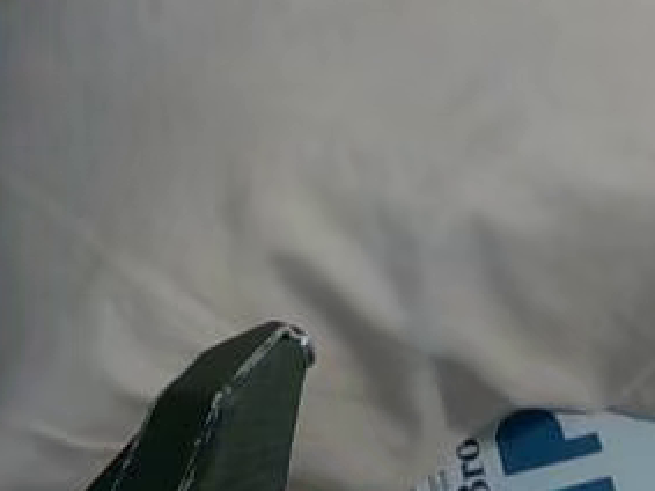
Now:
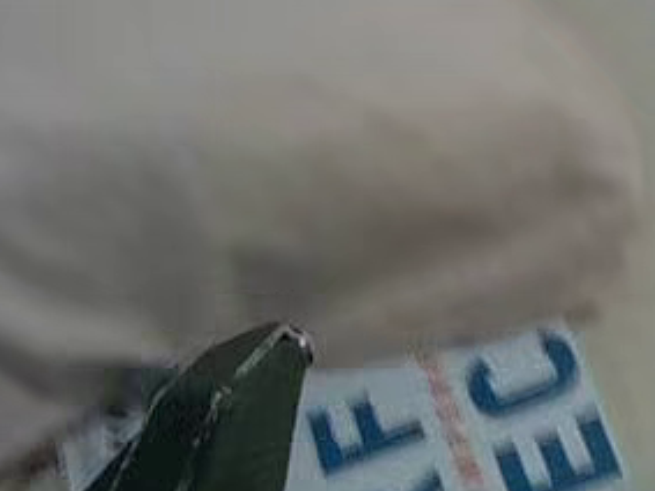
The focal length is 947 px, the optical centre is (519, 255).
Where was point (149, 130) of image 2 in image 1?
[648, 191]
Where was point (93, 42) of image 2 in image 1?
[583, 94]
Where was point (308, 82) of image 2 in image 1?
out of view
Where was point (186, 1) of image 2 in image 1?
out of view
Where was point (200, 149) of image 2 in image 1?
out of view
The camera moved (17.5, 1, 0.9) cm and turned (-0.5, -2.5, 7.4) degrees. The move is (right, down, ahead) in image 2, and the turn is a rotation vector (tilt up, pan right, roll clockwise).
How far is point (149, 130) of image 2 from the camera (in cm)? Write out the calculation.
In image 1: (648, 191)
Lens distortion: small
With the camera's turn undone = (648, 191) rotated by (0.5, 2.5, -7.4) degrees = (680, 163)
Parallax in x = 680 - 149 = 531 px
Pixels from centre = 680 - 519 = 161 px
Depth = (focal length × move right - pixels from centre × move ahead) / parallax = (947 × 17.5 - 161 × 0.9) / 531 = (16572.5 - 144.9) / 531 = 16427.6 / 531 = 30.9 cm
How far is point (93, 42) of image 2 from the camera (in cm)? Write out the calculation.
In image 1: (583, 94)
Lens distortion: small
With the camera's turn undone = (583, 94) rotated by (0.5, 2.5, -7.4) degrees = (603, 75)
Parallax in x = 603 - 93 = 510 px
Pixels from centre = 603 - 519 = 84 px
Depth = (focal length × move right - pixels from centre × move ahead) / parallax = (947 × 17.5 - 84 × 0.9) / 510 = (16572.5 - 75.6) / 510 = 16496.9 / 510 = 32.3 cm
